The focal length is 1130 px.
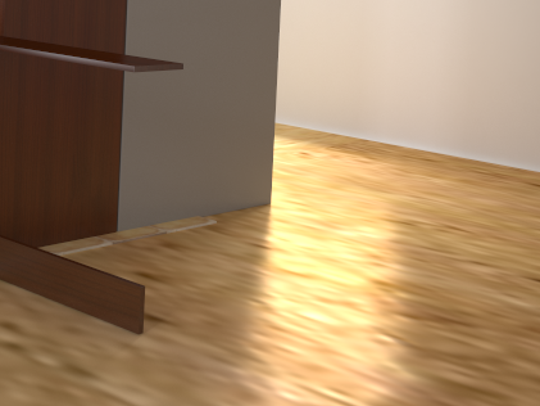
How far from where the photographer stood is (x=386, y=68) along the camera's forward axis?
7.04 metres

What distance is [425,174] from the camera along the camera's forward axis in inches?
243

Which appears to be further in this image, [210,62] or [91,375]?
[210,62]

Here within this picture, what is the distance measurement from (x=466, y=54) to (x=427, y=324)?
10.6ft

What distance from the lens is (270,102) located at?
5160 millimetres

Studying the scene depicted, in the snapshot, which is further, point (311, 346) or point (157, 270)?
point (157, 270)

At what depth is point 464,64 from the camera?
21.8ft

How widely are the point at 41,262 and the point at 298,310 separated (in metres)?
0.85

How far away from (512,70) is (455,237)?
193cm

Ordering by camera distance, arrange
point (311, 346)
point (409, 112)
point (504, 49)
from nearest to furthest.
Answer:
point (311, 346), point (504, 49), point (409, 112)

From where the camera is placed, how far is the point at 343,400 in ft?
10.2

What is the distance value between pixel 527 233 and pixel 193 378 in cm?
224

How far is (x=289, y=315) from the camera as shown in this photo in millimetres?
3751

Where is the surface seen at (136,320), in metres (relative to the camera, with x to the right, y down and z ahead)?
(-0.40, 0.34, 3.50)

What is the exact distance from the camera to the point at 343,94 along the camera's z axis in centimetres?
731

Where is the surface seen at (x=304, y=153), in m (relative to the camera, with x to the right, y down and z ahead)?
(0.20, -0.28, 6.59)

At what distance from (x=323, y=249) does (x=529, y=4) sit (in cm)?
251

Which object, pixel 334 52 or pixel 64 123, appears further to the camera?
pixel 334 52

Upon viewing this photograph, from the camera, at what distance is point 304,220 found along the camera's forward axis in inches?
197

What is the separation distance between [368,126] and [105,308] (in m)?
3.86

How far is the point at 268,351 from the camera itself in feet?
11.2

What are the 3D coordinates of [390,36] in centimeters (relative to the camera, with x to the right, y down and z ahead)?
(75, -102, 699)

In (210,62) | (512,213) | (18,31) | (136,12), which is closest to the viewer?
(18,31)
